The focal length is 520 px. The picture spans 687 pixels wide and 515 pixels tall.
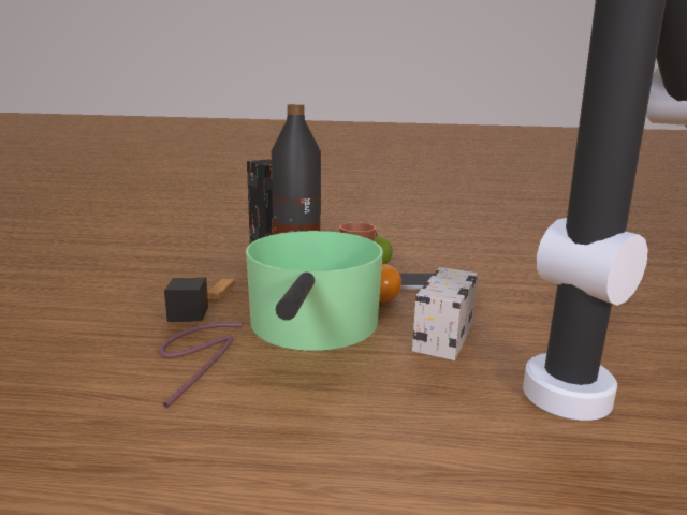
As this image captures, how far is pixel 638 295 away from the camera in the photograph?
93.1 centimetres

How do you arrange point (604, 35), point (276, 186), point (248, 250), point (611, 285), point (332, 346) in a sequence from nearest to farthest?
1. point (604, 35)
2. point (611, 285)
3. point (332, 346)
4. point (248, 250)
5. point (276, 186)

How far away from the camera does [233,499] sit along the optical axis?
458mm

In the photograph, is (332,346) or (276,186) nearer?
(332,346)

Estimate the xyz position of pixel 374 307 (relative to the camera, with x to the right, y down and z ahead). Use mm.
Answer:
(44, 72, 755)

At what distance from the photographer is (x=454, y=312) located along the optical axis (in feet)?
2.22

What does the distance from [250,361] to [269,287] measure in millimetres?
100

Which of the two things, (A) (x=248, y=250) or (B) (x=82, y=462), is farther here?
(A) (x=248, y=250)

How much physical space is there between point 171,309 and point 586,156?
1.945 ft

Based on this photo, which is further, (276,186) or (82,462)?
(276,186)

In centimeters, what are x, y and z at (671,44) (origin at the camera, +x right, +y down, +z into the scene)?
(34.9, -22.7, 55.8)

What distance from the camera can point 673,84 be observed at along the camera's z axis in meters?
0.61

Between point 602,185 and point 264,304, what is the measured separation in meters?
0.44

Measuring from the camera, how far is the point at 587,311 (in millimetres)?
554

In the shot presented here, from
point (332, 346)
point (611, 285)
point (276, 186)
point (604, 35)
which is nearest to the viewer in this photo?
point (604, 35)

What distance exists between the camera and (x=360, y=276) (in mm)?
705

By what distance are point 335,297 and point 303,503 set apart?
29.0 cm

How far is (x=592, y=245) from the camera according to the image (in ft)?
1.74

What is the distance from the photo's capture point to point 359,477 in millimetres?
486

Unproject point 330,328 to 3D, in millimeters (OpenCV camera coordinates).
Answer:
(-18, 96, 709)

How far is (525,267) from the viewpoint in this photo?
3.489 ft

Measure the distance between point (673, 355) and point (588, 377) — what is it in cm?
23.3

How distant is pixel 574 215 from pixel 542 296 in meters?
0.41
